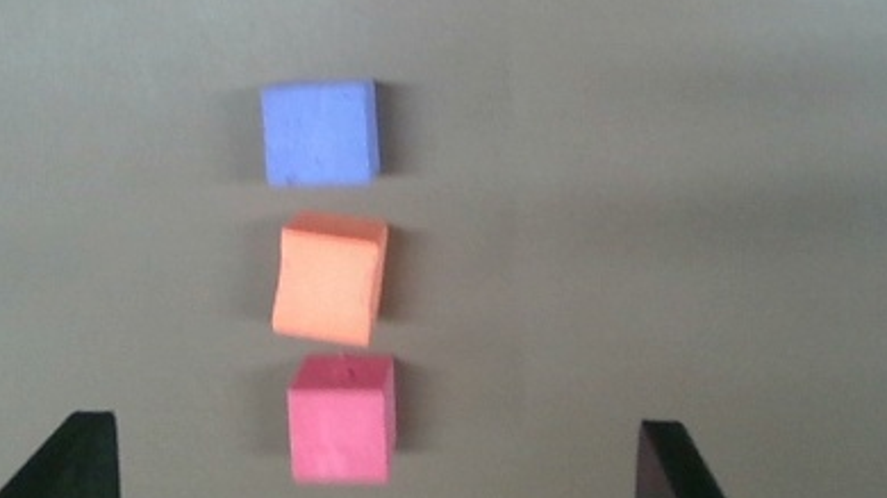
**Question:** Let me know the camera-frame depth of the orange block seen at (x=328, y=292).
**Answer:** It's 0.538 metres away.

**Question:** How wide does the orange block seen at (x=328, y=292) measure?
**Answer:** 0.063 metres wide.

